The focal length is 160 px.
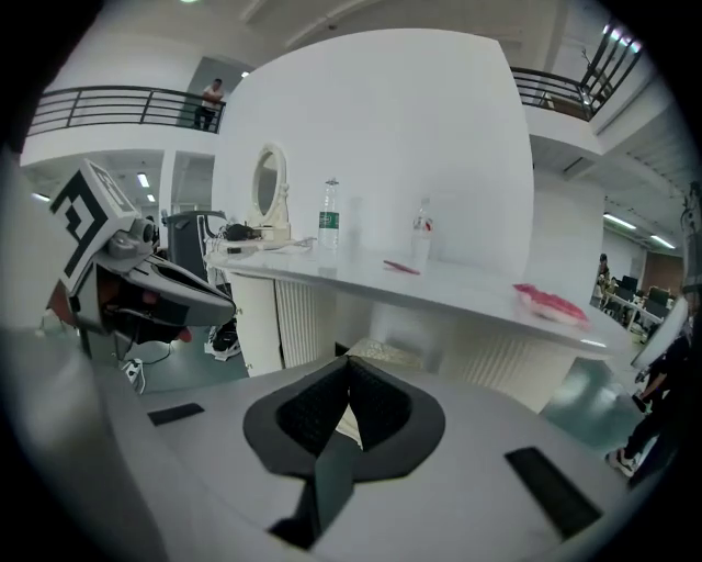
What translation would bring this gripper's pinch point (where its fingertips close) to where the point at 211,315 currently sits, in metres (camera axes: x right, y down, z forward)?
(-0.117, -0.020, 0.012)

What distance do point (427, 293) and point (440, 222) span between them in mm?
538

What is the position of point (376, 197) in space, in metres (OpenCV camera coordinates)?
(0.116, -0.382, 0.736)

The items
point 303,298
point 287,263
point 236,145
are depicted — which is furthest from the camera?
point 236,145

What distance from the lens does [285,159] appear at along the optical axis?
1050 millimetres

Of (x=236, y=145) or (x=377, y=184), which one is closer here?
(x=377, y=184)

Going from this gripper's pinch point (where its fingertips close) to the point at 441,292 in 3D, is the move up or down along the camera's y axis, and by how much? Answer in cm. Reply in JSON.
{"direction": "up", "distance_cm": 3.3}

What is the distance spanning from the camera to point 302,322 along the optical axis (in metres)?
0.491

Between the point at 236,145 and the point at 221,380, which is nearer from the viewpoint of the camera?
the point at 221,380

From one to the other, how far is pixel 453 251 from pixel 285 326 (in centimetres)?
66.2

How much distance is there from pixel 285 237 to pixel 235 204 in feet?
3.938

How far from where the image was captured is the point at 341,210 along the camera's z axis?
0.866 metres

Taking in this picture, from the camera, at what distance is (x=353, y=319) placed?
0.955 metres

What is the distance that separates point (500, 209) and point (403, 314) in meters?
0.608

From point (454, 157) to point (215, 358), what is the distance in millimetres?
1709

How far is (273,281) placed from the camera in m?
0.428

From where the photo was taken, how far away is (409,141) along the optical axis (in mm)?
588

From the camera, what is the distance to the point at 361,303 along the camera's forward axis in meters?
0.897

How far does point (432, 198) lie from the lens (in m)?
0.601

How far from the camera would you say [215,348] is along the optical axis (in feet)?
2.906

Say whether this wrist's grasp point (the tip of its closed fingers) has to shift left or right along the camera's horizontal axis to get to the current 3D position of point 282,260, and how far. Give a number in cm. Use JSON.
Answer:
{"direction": "left", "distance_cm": 15.6}

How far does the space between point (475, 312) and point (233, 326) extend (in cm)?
159.2

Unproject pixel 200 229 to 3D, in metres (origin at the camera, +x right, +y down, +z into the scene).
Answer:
(-1.535, -0.487, 1.306)

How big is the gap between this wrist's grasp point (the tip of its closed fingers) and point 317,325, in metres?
0.451

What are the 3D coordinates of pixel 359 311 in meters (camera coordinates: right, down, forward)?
(0.040, 0.184, 0.917)

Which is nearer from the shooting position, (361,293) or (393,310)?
(361,293)

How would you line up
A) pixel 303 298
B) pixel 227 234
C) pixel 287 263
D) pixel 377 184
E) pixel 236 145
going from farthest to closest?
pixel 236 145 > pixel 227 234 > pixel 377 184 > pixel 303 298 > pixel 287 263
